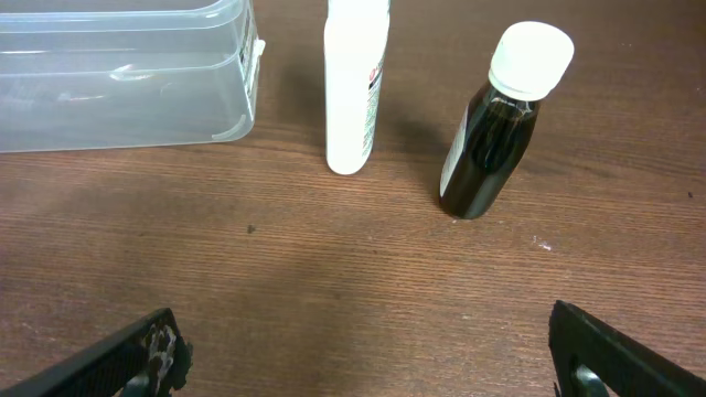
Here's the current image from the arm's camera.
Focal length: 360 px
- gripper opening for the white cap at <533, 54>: 3 centimetres
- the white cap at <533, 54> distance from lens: 15 centimetres
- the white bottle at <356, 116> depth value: 20 centimetres
